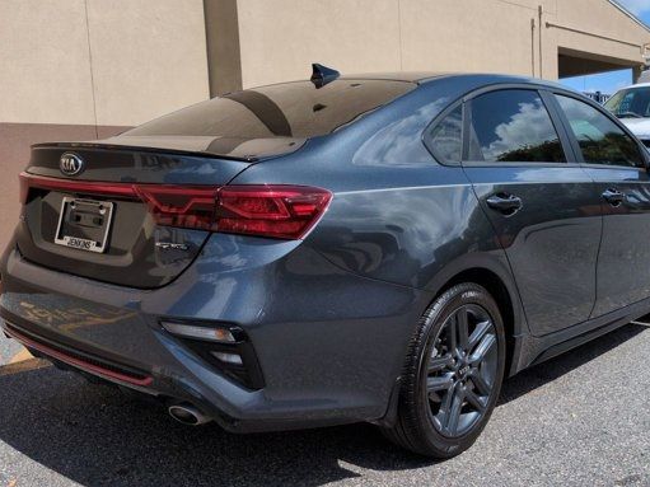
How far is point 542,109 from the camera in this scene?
3.87 metres

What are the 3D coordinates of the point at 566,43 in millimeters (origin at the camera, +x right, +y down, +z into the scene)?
(4729, -3907, 14289)

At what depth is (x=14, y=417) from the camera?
12.0ft

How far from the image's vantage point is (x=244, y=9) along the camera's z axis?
8071 millimetres

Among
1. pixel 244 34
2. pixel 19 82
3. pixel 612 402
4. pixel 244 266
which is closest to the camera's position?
pixel 244 266

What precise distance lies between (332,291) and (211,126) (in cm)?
110

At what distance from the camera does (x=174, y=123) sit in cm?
348

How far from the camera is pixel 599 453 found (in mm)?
3212

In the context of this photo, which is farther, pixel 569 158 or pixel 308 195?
pixel 569 158

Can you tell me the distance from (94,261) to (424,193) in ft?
4.22

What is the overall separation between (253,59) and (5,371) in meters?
4.85

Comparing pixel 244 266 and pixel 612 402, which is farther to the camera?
pixel 612 402

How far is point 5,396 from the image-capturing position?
3956 millimetres

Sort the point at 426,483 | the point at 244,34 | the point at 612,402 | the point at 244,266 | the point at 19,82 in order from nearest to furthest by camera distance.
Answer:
the point at 244,266
the point at 426,483
the point at 612,402
the point at 19,82
the point at 244,34

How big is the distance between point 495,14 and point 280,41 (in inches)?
205

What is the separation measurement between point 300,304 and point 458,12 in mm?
9984

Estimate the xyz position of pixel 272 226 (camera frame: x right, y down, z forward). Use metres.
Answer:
(-0.17, -0.06, 2.48)

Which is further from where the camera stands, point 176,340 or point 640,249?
point 640,249

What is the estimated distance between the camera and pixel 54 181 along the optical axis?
3038 mm

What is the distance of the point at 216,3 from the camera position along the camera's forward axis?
8.09 meters

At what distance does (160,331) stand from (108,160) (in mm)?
714

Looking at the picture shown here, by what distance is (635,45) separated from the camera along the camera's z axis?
663 inches

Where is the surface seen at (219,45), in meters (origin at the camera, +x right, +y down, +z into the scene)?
(-1.16, -2.19, 8.16)
